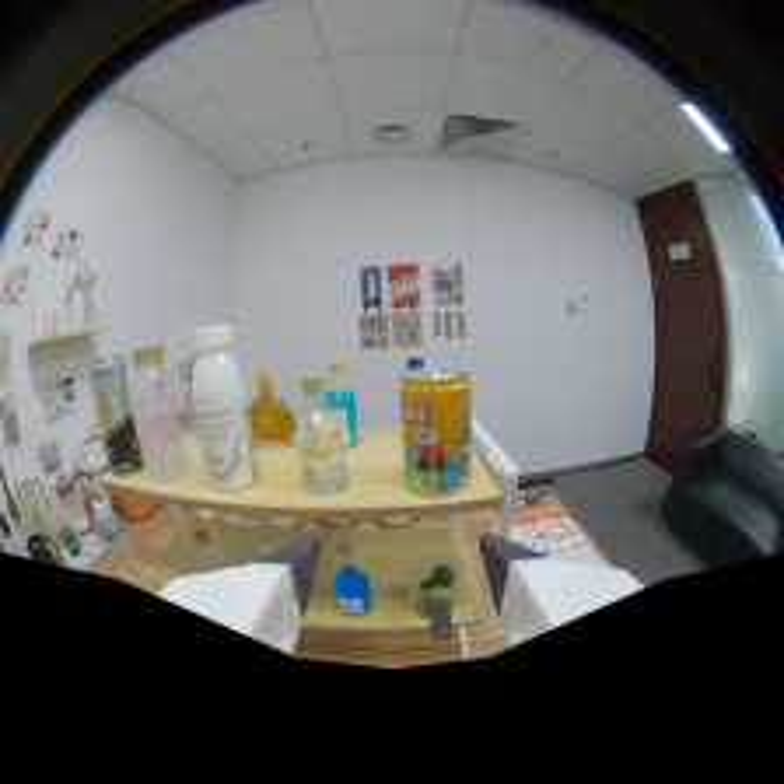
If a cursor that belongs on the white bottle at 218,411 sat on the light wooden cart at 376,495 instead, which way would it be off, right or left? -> right
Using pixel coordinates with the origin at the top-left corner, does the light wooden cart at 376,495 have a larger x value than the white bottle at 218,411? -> yes
